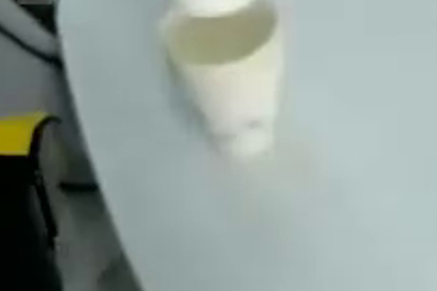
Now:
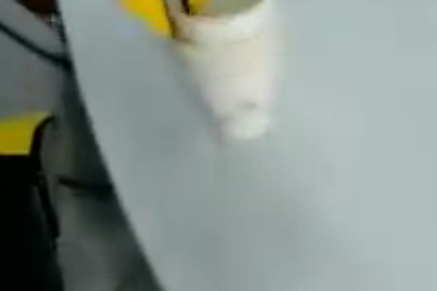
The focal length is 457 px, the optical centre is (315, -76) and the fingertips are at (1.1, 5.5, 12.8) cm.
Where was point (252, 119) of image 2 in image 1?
[255, 137]
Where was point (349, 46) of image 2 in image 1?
[348, 58]
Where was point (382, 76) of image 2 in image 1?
[380, 90]
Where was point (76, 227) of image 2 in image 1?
[70, 229]
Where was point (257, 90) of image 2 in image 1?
[261, 109]
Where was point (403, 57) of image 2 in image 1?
[401, 71]
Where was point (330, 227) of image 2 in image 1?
[325, 241]
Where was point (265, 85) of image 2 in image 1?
[263, 100]
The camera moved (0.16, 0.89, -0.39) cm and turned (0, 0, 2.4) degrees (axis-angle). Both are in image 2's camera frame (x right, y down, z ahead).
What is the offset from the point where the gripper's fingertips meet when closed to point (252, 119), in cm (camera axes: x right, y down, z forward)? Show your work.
Match in image 1: (255, 137)
Lens distortion: too large to triangulate
Depth ≈ 29.2 cm
Right of the camera ≈ -4.3 cm
Down from the camera ≈ 13.4 cm
Offset = (right, down, depth) − fingertips = (-4.3, 13.4, 29.2) − (1.1, 5.5, 12.8) = (-5.4, 7.9, 16.4) cm
Between the fingers? no
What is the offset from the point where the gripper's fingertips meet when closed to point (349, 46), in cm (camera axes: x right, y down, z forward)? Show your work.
Match in image 1: (348, 58)
Lens distortion: too large to triangulate
Depth ≈ 38.2 cm
Right of the camera ≈ 3.0 cm
Down from the camera ≈ 10.4 cm
Offset = (right, down, depth) − fingertips = (3.0, 10.4, 38.2) − (1.1, 5.5, 12.8) = (1.9, 4.9, 25.4) cm
Between the fingers? no
